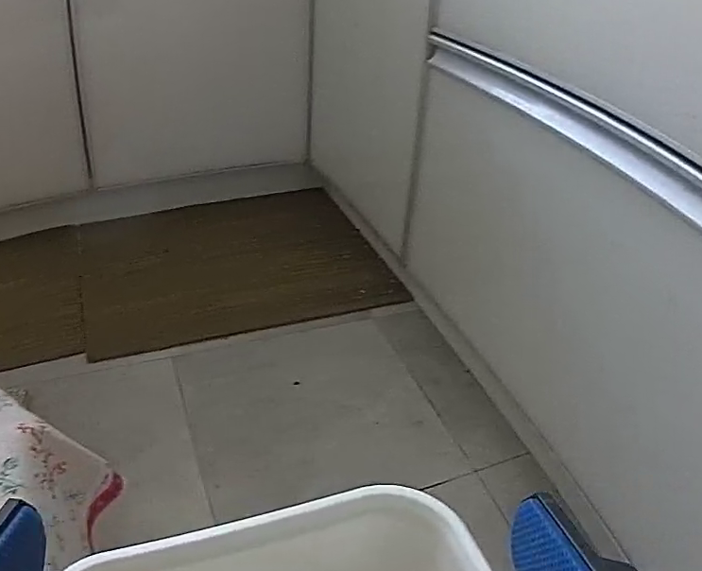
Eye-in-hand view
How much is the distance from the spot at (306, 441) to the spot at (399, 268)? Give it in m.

0.329 m.

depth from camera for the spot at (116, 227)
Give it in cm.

99.2 cm.

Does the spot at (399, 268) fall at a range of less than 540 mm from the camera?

Nope.

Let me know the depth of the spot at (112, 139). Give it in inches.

35.7 in.

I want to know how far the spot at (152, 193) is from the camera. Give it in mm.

1007 mm.

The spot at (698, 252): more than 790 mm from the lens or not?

Nope.

